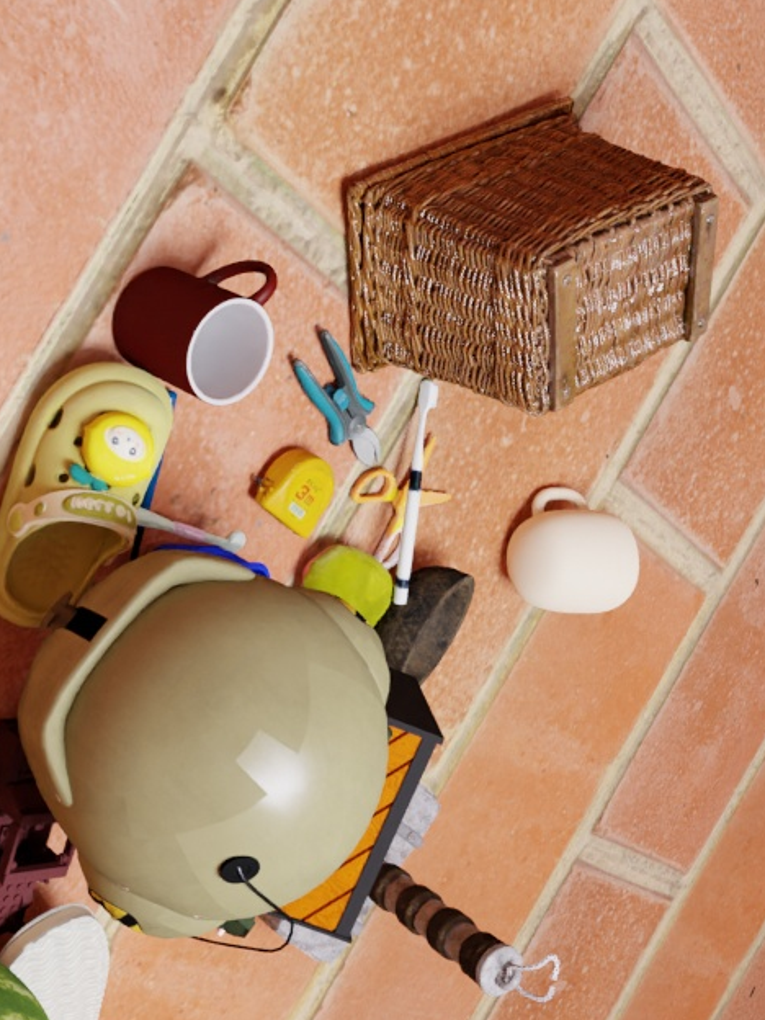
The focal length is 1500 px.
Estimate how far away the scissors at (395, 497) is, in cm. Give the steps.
Opposite edges: (349, 495), (437, 444)
Physical size parallel to the image plane ≈ 8.6 cm
Size in the image = √((437 − 349)² + (495 − 444)²) = 102 px
Depth = focal length × physical size / size in the image = 1500 × 8.6 / 102 = 126.5 cm
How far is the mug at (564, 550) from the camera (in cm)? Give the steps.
Opposite edges: (504, 553), (639, 553)
Physical size parallel to the image plane ≈ 12.6 cm
Size in the image = 639 − 504 = 135 px
Depth = focal length × physical size / size in the image = 1500 × 12.6 / 135 = 140.0 cm
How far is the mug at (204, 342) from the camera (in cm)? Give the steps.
Opposite edges: (111, 333), (273, 333)
Physical size parallel to the image plane ≈ 10.9 cm
Size in the image = 273 − 111 = 162 px
Depth = focal length × physical size / size in the image = 1500 × 10.9 / 162 = 100.9 cm
